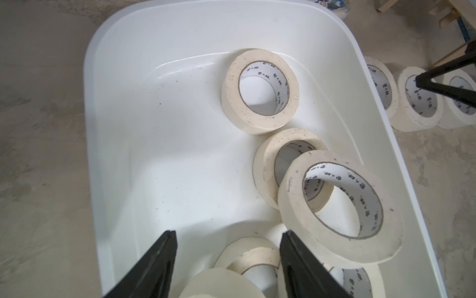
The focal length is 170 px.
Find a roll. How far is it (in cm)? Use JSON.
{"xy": [260, 63], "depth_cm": 24.7}
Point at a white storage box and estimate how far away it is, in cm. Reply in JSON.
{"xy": [171, 155], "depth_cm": 22.8}
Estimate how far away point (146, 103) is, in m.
0.23
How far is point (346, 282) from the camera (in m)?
0.21
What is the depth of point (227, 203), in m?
0.23
